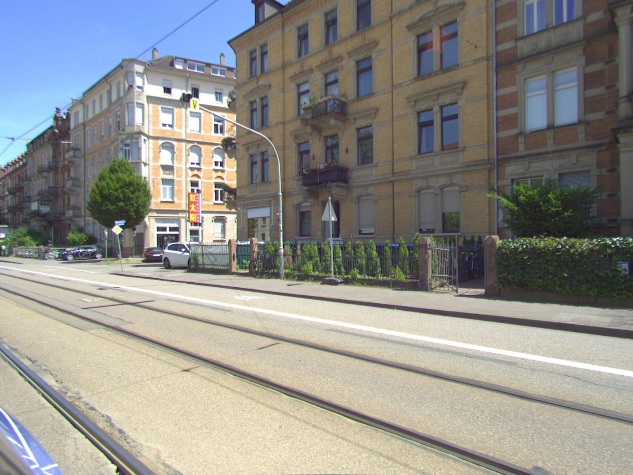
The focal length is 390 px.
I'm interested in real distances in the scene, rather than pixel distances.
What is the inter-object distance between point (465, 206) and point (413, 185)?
108 inches

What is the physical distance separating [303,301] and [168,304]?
12.5 feet

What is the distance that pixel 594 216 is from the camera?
1364 cm

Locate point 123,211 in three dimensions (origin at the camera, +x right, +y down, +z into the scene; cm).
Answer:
(-1687, -221, 3525)

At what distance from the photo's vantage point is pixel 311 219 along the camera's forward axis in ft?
76.7

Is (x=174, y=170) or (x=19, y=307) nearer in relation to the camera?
(x=19, y=307)

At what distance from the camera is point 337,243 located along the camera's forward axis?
23.7 metres

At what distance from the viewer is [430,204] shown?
18.1 m

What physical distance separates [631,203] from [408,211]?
881cm

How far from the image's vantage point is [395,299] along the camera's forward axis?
36.2 feet

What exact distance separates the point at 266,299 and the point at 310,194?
1033cm

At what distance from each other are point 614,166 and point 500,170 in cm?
384

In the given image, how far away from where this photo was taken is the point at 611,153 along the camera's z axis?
43.3 feet

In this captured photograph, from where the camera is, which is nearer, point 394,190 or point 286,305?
point 286,305

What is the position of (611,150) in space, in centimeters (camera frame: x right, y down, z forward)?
(1010, -290, 1316)

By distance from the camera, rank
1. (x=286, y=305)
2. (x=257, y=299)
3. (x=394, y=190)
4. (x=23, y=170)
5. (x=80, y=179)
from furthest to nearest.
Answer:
(x=23, y=170), (x=80, y=179), (x=394, y=190), (x=257, y=299), (x=286, y=305)

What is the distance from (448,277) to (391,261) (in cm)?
197

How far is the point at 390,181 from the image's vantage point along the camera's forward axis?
19559 millimetres

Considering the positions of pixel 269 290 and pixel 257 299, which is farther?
pixel 269 290

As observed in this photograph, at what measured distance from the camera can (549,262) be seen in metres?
9.26

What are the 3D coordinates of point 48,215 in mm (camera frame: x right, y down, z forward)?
(-40516, -3251, 61213)

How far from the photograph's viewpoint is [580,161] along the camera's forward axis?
14.0m

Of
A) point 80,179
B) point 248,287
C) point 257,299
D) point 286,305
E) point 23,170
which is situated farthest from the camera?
point 23,170
